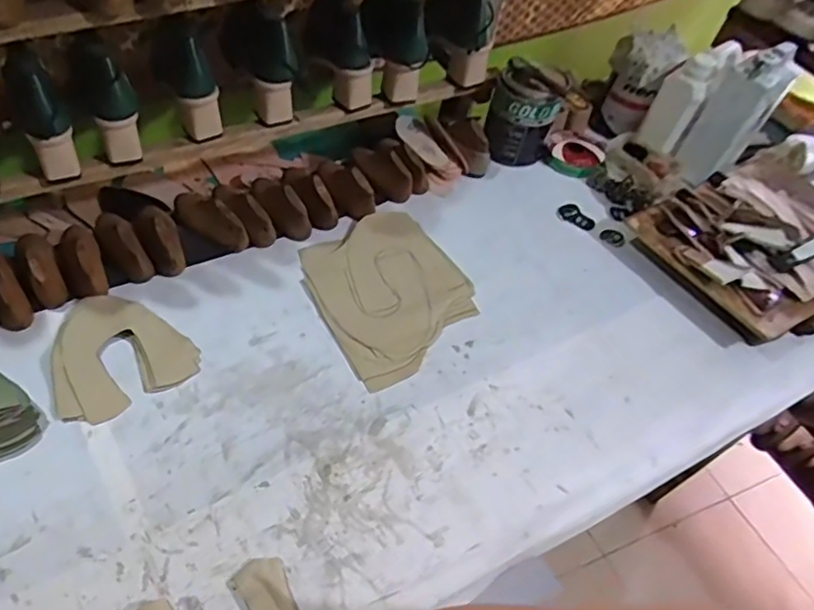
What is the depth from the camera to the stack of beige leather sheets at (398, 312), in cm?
84.7
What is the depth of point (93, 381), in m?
0.748
